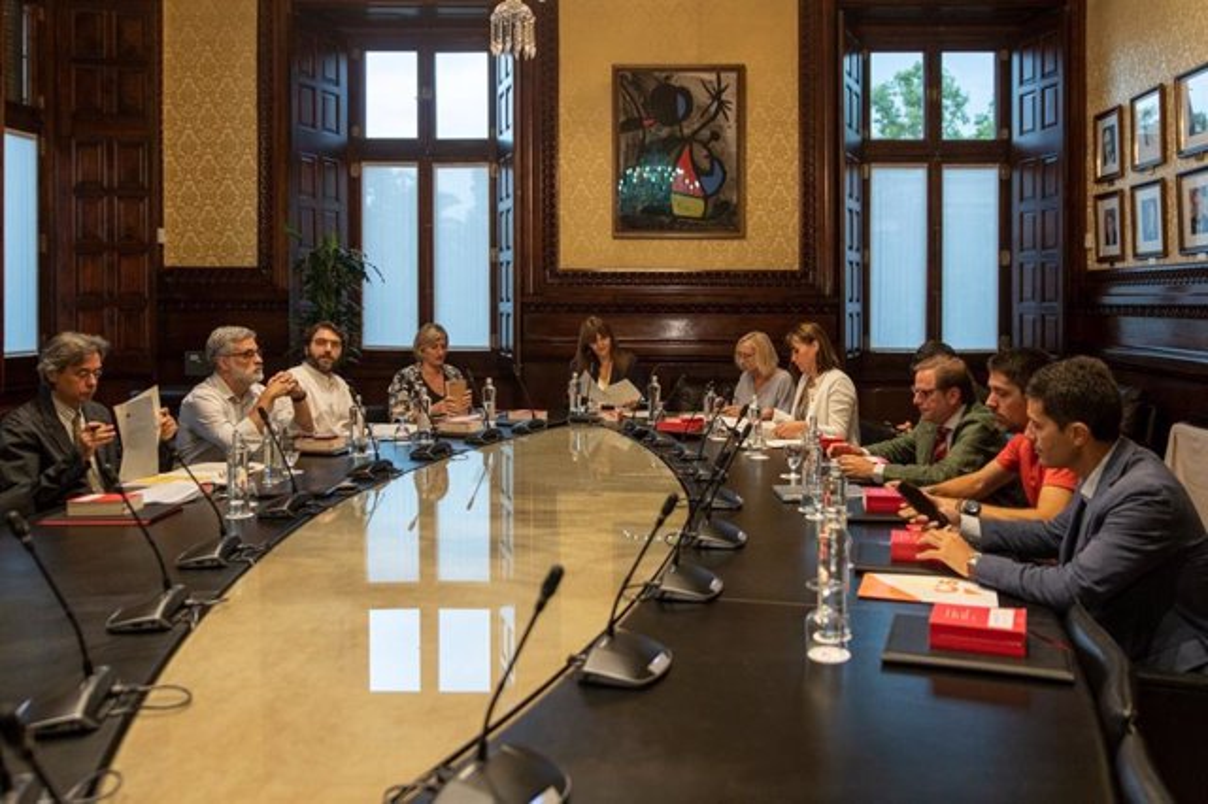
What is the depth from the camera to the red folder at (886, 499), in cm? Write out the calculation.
Edge pixels: (863, 500), (904, 500)
Actual size across the view ≈ 12.2 cm
Size in pixels = 904 − 863 = 41 px
Focal length ≈ 1220 px
Distance from the camera = focal length × actual size / size in pixels = 1220 × 12.2 / 41 = 363.0 cm
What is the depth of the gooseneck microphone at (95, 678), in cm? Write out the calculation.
Edge pixels: (24, 518), (35, 736)
Actual size across the view ≈ 32.4 cm
Size in pixels = √((35 − 24)² + (736 − 518)²) = 218 px
Distance from the camera = focal length × actual size / size in pixels = 1220 × 32.4 / 218 = 181.3 cm
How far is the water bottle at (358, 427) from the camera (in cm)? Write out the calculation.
Edge pixels: (356, 400), (361, 459)
Actual size across the view ≈ 24.3 cm
Size in pixels = √((361 − 356)² + (459 − 400)²) = 59 px
Distance from the camera = focal length × actual size / size in pixels = 1220 × 24.3 / 59 = 502.5 cm
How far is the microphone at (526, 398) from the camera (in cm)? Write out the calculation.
Edge pixels: (517, 363), (526, 429)
Actual size across the view ≈ 34.2 cm
Size in pixels = √((526 − 517)² + (429 − 363)²) = 67 px
Distance from the camera = focal length × actual size / size in pixels = 1220 × 34.2 / 67 = 622.7 cm
